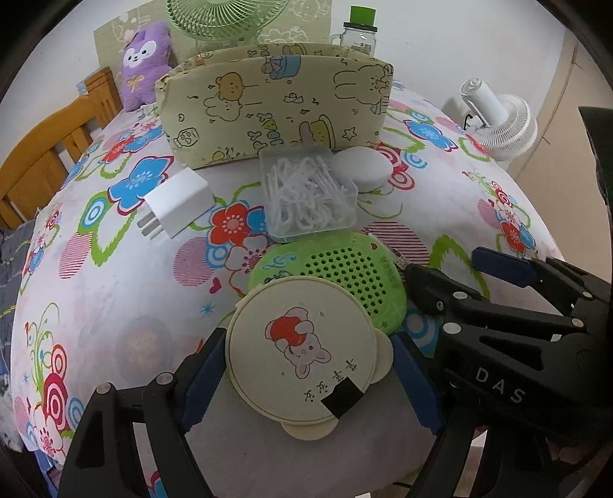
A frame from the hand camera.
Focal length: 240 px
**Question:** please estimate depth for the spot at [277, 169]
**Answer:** 17.7 cm

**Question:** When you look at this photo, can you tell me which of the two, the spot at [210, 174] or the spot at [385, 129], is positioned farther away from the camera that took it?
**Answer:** the spot at [385, 129]

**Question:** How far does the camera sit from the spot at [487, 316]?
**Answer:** 7.7 cm

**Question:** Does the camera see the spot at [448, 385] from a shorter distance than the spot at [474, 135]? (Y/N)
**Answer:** Y

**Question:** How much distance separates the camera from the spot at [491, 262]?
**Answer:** 13.7 cm

